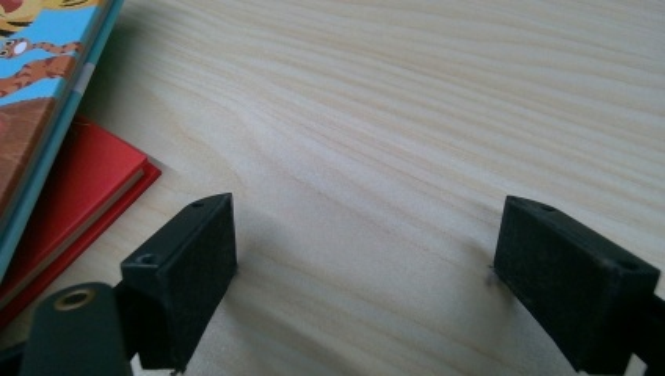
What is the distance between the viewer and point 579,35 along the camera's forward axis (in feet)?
0.50

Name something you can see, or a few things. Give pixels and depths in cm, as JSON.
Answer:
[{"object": "red book", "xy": [71, 212], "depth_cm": 9.9}]

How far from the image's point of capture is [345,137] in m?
0.13

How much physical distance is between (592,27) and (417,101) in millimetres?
97

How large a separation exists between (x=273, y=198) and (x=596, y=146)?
11.8 cm

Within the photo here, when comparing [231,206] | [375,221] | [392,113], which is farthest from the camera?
[392,113]

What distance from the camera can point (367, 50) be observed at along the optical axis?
0.15 metres

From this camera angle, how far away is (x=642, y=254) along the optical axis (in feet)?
0.34

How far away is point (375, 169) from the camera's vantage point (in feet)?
0.39

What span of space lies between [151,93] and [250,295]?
9.3 centimetres

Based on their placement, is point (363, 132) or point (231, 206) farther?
point (363, 132)

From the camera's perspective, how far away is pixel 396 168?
11.9 centimetres

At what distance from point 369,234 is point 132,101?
0.11 metres

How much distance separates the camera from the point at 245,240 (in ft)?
0.35

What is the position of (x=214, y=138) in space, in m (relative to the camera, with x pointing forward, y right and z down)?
(0.125, -0.043, -0.018)

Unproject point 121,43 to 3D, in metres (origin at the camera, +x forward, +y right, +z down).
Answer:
(0.152, -0.094, -0.065)

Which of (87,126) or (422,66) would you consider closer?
(87,126)

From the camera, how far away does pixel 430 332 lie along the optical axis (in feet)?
0.30
